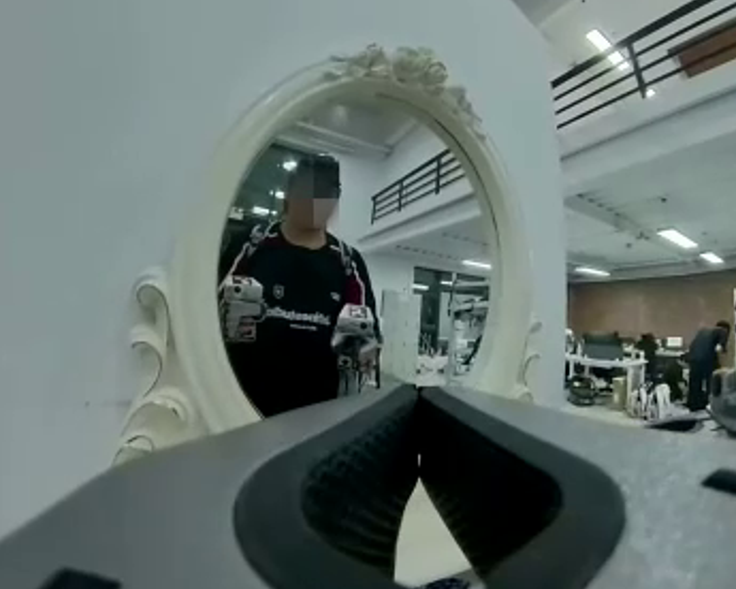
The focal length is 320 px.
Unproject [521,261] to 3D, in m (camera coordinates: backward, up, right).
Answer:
(-0.547, 0.055, 0.281)

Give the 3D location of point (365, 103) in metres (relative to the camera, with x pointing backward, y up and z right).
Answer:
(-0.449, 0.297, -0.009)

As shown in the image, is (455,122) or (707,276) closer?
(455,122)

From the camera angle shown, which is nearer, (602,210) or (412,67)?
(412,67)

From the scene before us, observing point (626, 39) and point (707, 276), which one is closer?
point (626, 39)

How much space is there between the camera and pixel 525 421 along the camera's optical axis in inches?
3.26

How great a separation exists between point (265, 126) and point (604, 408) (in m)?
5.451

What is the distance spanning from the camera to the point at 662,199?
2573mm

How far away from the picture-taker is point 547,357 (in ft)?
1.956

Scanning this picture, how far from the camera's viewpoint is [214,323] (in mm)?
358

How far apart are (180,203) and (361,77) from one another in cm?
31.0

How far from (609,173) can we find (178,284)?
306.1cm

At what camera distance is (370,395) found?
109 millimetres

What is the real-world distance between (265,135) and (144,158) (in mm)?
155

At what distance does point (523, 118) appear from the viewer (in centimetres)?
61.7

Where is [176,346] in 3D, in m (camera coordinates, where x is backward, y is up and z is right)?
(-0.340, -0.062, -0.211)

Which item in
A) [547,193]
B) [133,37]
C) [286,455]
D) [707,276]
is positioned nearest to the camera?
[286,455]

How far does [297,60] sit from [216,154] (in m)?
0.188

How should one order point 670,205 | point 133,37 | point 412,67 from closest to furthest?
1. point 133,37
2. point 412,67
3. point 670,205

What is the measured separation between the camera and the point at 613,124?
6.429 feet

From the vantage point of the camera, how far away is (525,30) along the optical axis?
2.207ft

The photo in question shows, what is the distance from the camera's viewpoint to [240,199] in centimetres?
37.7

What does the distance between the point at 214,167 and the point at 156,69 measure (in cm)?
16.9
